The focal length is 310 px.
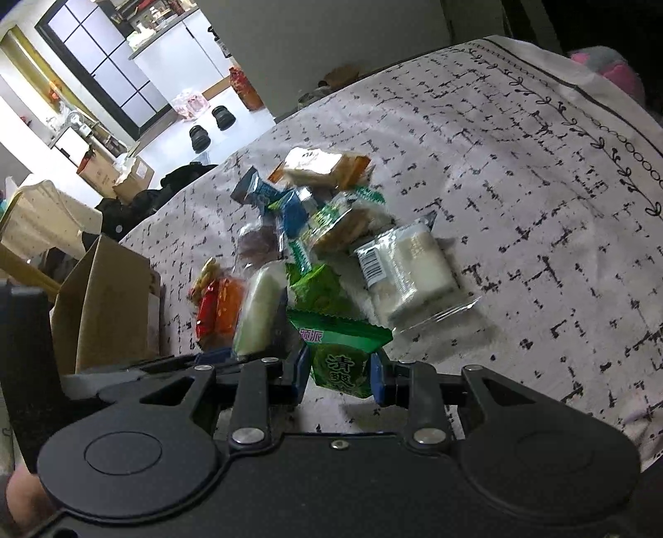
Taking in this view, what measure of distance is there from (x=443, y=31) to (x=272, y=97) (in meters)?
0.849

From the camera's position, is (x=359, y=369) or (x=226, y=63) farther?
(x=226, y=63)

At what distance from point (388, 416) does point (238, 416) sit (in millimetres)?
138

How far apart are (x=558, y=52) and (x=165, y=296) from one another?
552 mm

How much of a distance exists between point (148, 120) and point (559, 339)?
3422 millimetres

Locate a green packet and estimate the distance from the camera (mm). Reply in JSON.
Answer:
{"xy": [342, 352], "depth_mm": 133}

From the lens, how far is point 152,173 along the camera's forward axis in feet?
5.652

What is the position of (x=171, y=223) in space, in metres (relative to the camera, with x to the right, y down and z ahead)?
(-0.247, -0.073, 0.404)

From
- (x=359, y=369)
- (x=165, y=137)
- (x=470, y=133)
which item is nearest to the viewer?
(x=359, y=369)

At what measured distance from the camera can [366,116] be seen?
1.047 ft

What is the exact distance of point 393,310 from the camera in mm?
191

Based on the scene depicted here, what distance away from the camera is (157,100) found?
7.423 feet

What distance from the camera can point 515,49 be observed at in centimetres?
28.4

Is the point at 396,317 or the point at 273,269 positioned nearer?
the point at 396,317

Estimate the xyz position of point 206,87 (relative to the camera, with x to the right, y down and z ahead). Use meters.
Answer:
(-1.065, -1.472, 1.973)

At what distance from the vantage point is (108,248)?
0.272m

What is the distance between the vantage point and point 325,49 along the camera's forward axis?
3.400 feet

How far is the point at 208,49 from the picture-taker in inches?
67.56
